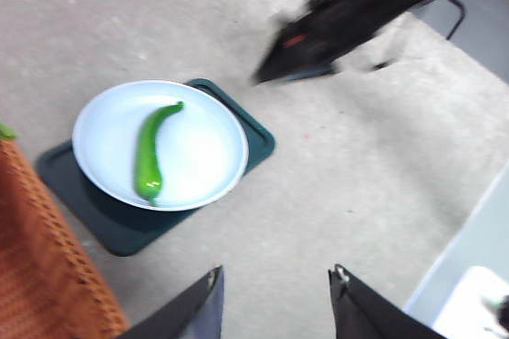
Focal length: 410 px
<question>Is the plate at (x=204, y=158) left or right of the gripper, and by how much? Roughly is fine.</question>
<answer>Left: 0.10m.</answer>
<question>So how far away from us is the plate at (x=204, y=158) in this picture? Roughly is fine.</question>
<answer>Roughly 0.54m.</answer>
